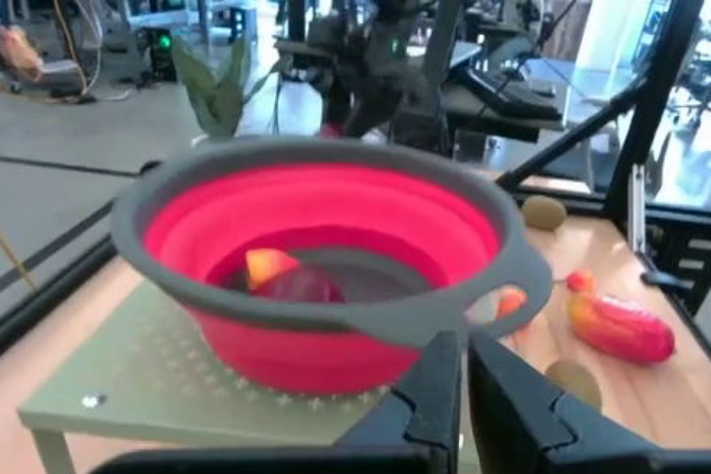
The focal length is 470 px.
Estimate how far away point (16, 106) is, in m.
3.562
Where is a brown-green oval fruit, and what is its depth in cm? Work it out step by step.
Position in the image: (568, 374)
Endpoints: (551, 364), (601, 395)
Size in pixels = sqrt((601 - 551)^2 + (395 - 364)^2) = 59 px
Physical size ≈ 5.1 cm
Depth = focal length * physical size / size in pixels = 470 * 5.1 / 59 = 40.6 cm
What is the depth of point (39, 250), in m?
2.047
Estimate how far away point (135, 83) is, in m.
4.443
